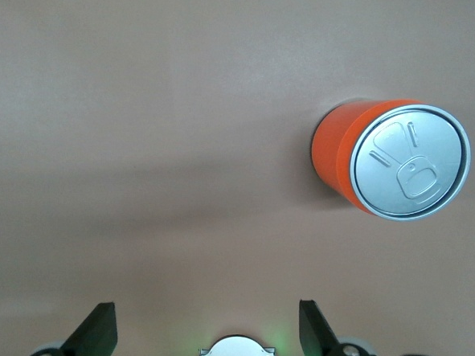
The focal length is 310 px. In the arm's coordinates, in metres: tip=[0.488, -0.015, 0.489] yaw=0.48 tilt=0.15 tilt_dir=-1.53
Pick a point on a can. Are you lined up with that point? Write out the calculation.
Can: pixel (395, 157)
Going straight down, the gripper lands at: (235, 163)
Error right in the picture ~ 0.224 m
Error up in the picture ~ 0.038 m
Picture right, in the arm's axes = (cos(yaw), sin(yaw)) = (cos(0.48), sin(0.48)) = (0.887, 0.462)
Picture up, in the arm's axes = (-sin(yaw), cos(yaw)) = (-0.462, 0.887)
Move = error right * picture right + error up * picture up = 0.224 * (0.887, 0.462) + 0.038 * (-0.462, 0.887) = (0.181, 0.137) m
Target = tip + move = (0.488, -0.015) + (0.181, 0.137) = (0.669, 0.122) m
Length of the move = sqrt(0.181**2 + 0.137**2) = 0.227 m
Lined up (within 0.02 m)? 0.227 >= 0.02, so no
